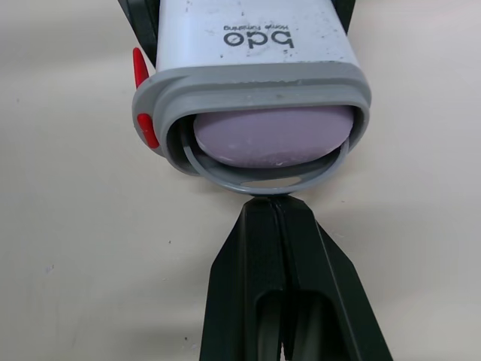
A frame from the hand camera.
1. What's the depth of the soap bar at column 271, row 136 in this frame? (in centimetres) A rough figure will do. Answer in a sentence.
Looking through the camera, the soap bar at column 271, row 136 is about 8 centimetres away.
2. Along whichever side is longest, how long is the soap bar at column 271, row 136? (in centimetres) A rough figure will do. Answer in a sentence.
Measured along its longest side, the soap bar at column 271, row 136 is about 4 centimetres.
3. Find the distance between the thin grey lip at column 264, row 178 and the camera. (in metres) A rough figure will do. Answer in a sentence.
From the viewpoint of this photo, the thin grey lip at column 264, row 178 is 0.09 metres away.
